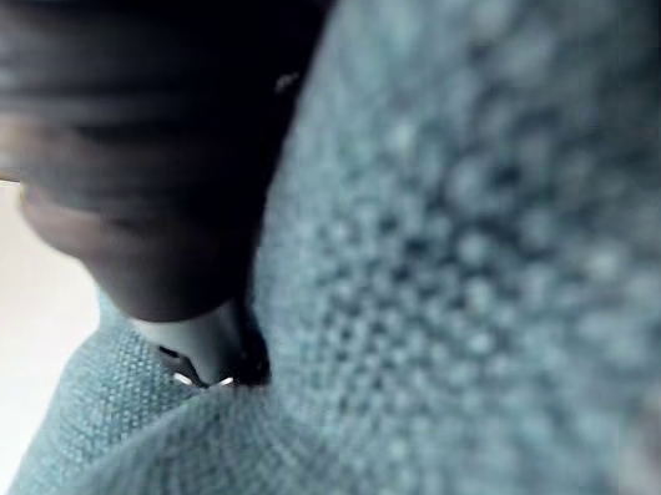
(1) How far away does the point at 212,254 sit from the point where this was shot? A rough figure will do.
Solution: Roughly 3 inches.
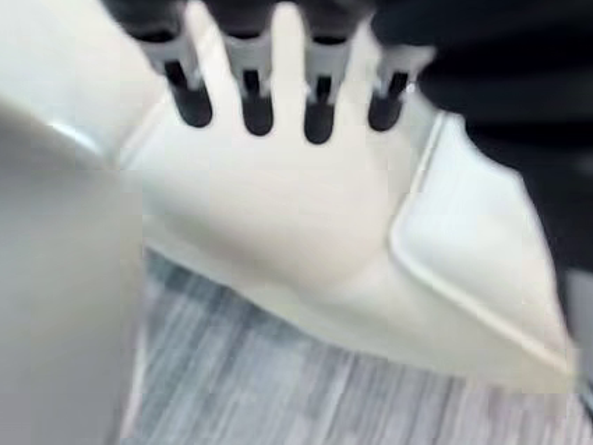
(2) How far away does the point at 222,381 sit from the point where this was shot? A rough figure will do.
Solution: Roughly 24 inches.
